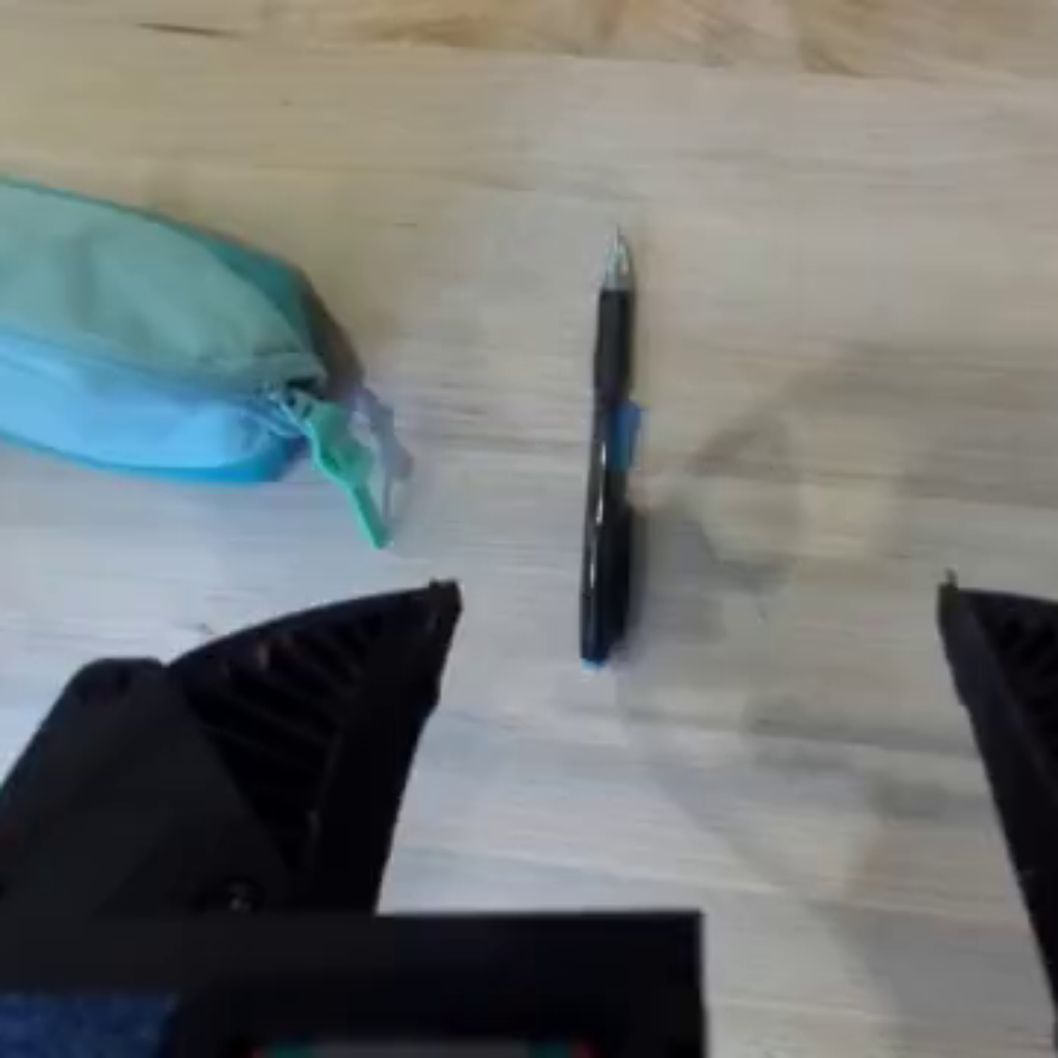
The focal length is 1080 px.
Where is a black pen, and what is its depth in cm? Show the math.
Pixel: (606, 489)
Endpoints: (603, 663), (619, 234)
Apparent size = √((619 − 603)² + (663 − 234)²) = 429 px
Physical size ≈ 14.7 cm
Depth = focal length × physical size ÷ apparent size = 1080 × 14.7 ÷ 429 = 37.0 cm
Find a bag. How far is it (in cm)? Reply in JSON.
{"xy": [7, 304], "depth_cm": 29.5}
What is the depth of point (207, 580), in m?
0.390
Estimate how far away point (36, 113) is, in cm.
38.3
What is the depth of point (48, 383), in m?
0.293
